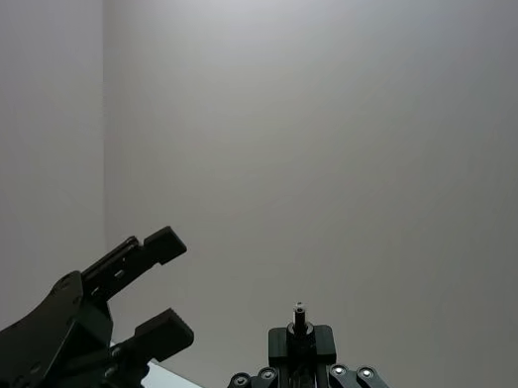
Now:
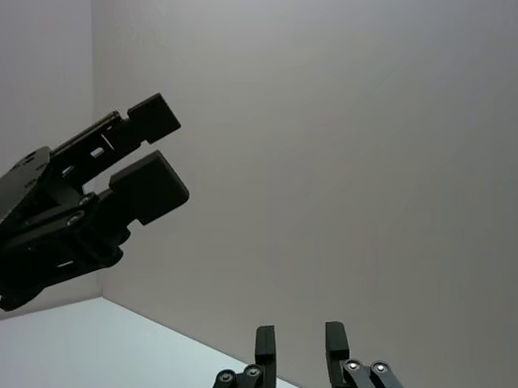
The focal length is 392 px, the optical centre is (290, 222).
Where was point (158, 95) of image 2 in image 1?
[168, 229]
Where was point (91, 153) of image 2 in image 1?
[115, 275]
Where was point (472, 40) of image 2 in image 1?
[447, 123]
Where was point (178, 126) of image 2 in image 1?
[185, 249]
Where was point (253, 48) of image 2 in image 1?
[252, 118]
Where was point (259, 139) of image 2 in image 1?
[258, 199]
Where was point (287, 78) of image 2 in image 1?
[283, 146]
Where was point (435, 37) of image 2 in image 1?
[414, 118]
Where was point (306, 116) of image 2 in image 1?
[301, 181]
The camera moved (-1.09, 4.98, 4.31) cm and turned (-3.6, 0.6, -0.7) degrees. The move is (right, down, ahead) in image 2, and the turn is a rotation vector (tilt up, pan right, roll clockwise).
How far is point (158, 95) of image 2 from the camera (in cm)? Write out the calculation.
Match in image 1: (168, 229)
Lens distortion: small
Without the rotation = (168, 229) rotated by (3.6, -0.6, 0.7) degrees = (163, 203)
Shift in y = 203 - 95 = 108 px
Pixels from centre = 203 - 222 = -19 px
Depth = (focal length * move down - pixels from centre * move ahead) / shift = (392 * 4.98 - (-19) * 4.31) / 108 = (1952.16 - (-81.89)) / 108 = 2034.05 / 108 = 18.8 cm
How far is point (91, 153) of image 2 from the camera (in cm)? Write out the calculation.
Match in image 1: (115, 275)
Lens distortion: small
Without the rotation = (115, 275) rotated by (3.6, -0.6, 0.7) degrees = (111, 248)
Shift in y = 248 - 153 = 95 px
Pixels from centre = 248 - 222 = 26 px
Depth = (focal length * move down - pixels from centre * move ahead) / shift = (392 * 4.98 - 26 * 4.31) / 95 = (1952.16 - 112.06) / 95 = 1840.1 / 95 = 19.4 cm
